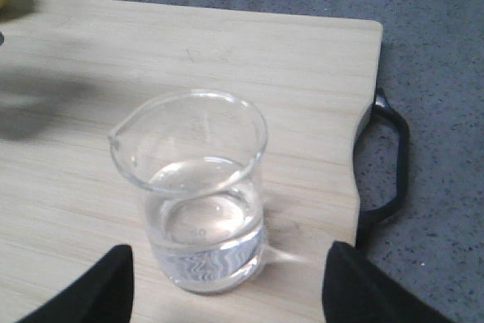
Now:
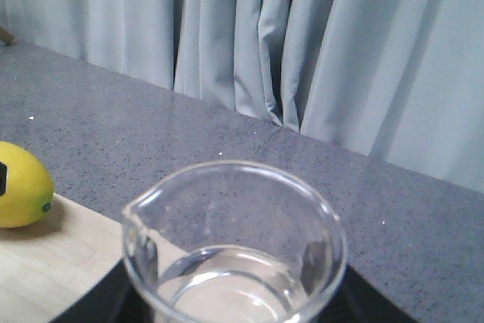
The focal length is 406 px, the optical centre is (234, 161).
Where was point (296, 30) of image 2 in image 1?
out of view
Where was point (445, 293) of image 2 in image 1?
out of view
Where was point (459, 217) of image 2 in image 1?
out of view
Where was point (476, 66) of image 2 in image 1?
out of view
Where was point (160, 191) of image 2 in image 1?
moved
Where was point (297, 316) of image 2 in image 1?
moved
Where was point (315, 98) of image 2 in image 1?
out of view
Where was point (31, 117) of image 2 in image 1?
out of view
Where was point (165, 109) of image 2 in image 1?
out of view
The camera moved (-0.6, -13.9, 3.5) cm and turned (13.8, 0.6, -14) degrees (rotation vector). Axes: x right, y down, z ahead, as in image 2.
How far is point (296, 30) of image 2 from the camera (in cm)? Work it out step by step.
Match in image 1: out of view, so can't triangulate
Depth ≈ 54.9 cm
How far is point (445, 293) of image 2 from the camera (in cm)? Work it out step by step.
Match in image 1: out of view, so can't triangulate
Depth ≈ 37.3 cm
